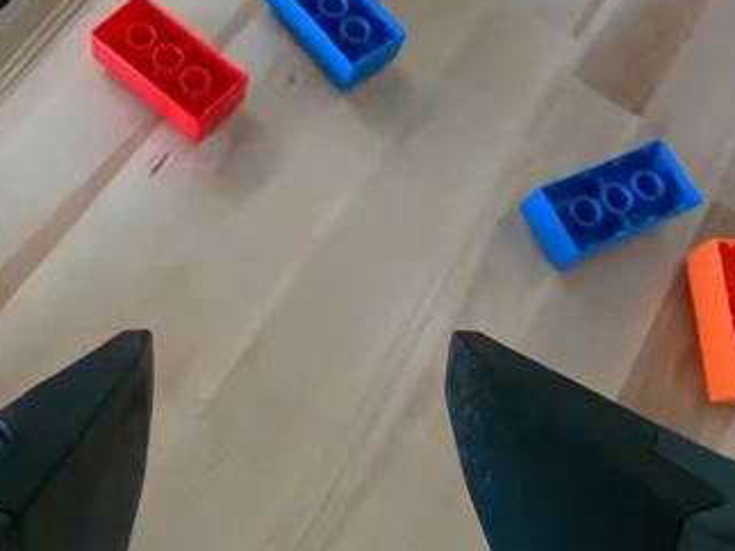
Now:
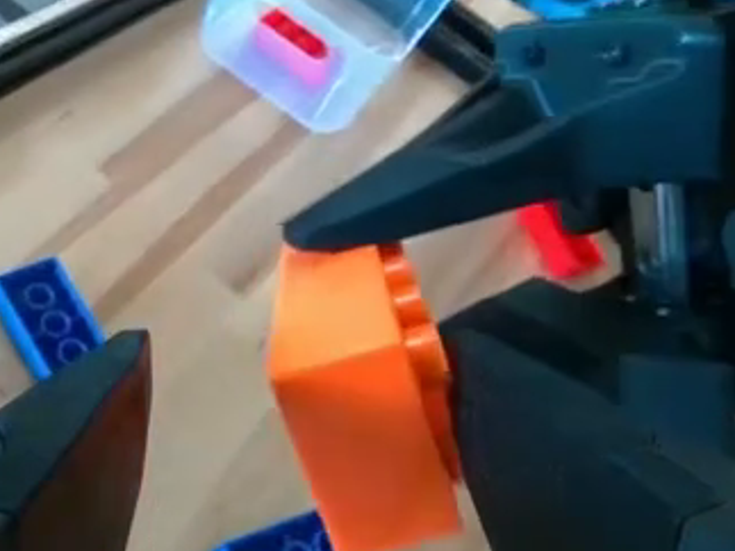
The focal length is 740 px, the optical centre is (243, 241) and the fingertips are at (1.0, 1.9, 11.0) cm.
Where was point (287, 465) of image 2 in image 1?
[588, 120]
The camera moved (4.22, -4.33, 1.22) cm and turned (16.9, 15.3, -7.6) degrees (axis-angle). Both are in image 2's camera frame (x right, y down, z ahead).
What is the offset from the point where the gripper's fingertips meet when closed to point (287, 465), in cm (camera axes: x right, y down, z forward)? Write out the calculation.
Match in image 1: (588, 120)
Lens distortion: small
Corrected for the turn = (588, 120) rotated by (-16.9, -15.3, 7.6) degrees = (367, 372)
Shift in y = 372 - 465 = -93 px
Pixels from centre = 372 - 241 = 131 px
Depth = (focal length · move down - pixels from centre · move ahead) / shift = (740 · (-4.33) - 131 · 1.22) / (-93) = (-3204.2 - 159.82) / (-93) = -3364.02 / (-93) = 36.2 cm
Right of the camera = (x - centre x) · depth / focal length = (287 - 243) · 36.2 / 740 = 2.2 cm
Down from the camera = (y - centre y) · depth / focal length = (465 - 241) · 36.2 / 740 = 11.0 cm
From the fingertips = (right, down, depth) - fingertips = (2.2, 11.0, 36.2) - (1.0, 1.9, 11.0) = (1.2, 9.1, 25.2) cm
Between the fingers? no
